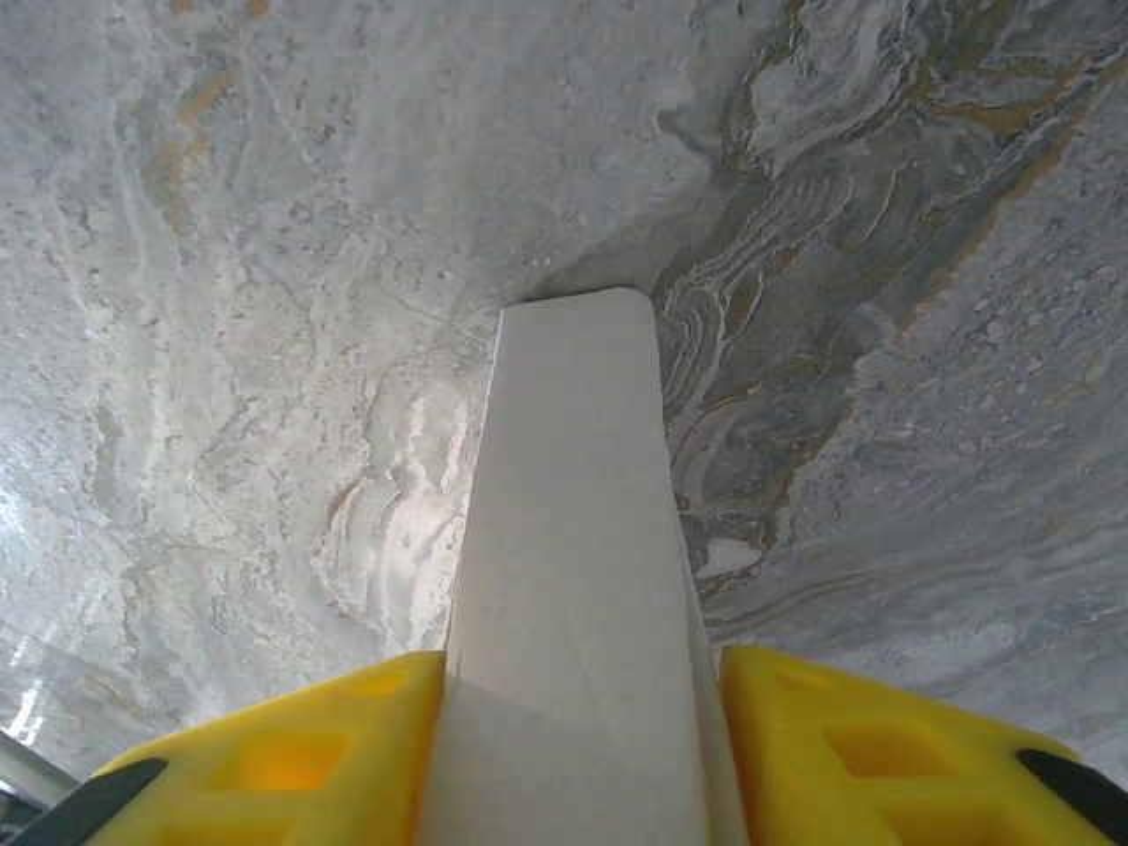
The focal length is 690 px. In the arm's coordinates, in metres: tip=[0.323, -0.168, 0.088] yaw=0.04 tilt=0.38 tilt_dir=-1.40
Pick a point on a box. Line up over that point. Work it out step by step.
Box: pixel (573, 600)
Where the gripper would land: (562, 329)
Offset right in the image ≈ -0.001 m
Offset up in the image ≈ 0.015 m, after correcting for the viewing angle (in raw pixels, the point is below the landing spot)
Image right, in the arm's axes = (cos(yaw), sin(yaw)) = (cos(0.04), sin(0.04)) = (0.999, 0.040)
Image up, in the arm's axes = (-sin(yaw), cos(yaw)) = (-0.040, 0.999)
Move = offset right * image right + offset up * image up = -0.001 * (0.999, 0.040) + 0.015 * (-0.040, 0.999) = (-0.002, 0.015) m
Target = tip + move = (0.323, -0.168) + (-0.002, 0.015) = (0.321, -0.153) m
Length of the move = sqrt((-0.002)^2 + 0.015^2) = 0.015 m
Already lined up (within 0.02 m)? 0.015 < 0.02, so yes
